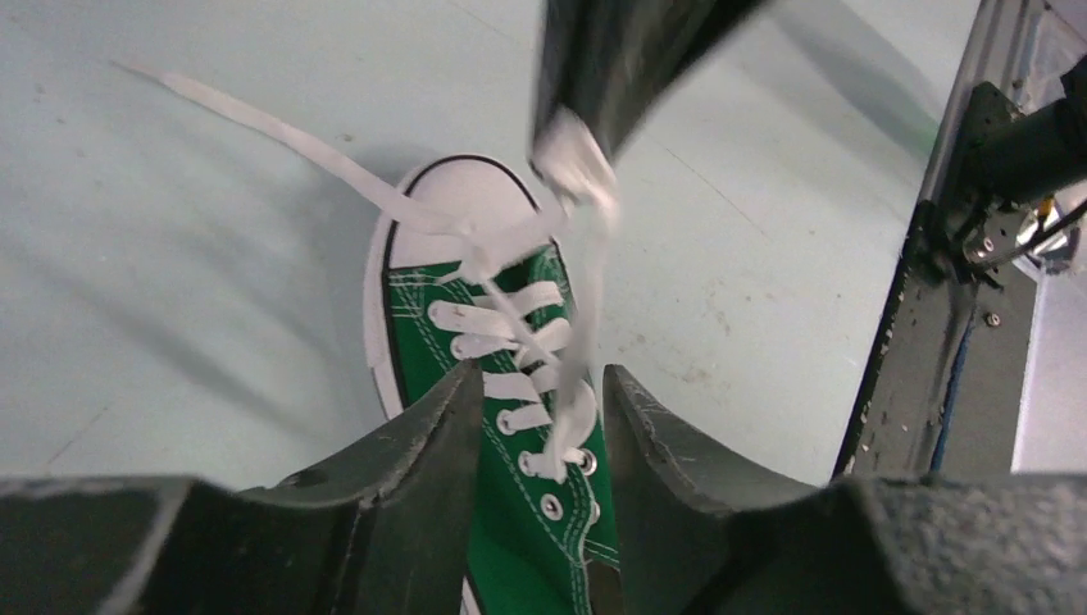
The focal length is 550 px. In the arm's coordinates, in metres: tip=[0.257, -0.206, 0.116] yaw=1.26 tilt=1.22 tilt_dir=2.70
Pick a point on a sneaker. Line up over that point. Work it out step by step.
Sneaker: at (436, 323)
Where the gripper would land: (458, 420)
Offset right in the picture: about -0.019 m
Offset up in the picture: about 0.032 m
Picture right, in the arm's axes = (cos(yaw), sin(yaw)) = (cos(1.26), sin(1.26)) = (0.306, 0.952)
Picture up, in the arm's axes = (-sin(yaw), cos(yaw)) = (-0.952, 0.306)
Move = offset right * picture right + offset up * picture up = -0.019 * (0.306, 0.952) + 0.032 * (-0.952, 0.306) = (-0.036, -0.008) m
Target = tip + move = (0.257, -0.206) + (-0.036, -0.008) = (0.221, -0.214) m
Length of the move = sqrt((-0.036)^2 + (-0.008)^2) = 0.037 m
Lined up before moving (within 0.02 m)? 0.037 >= 0.02, so no
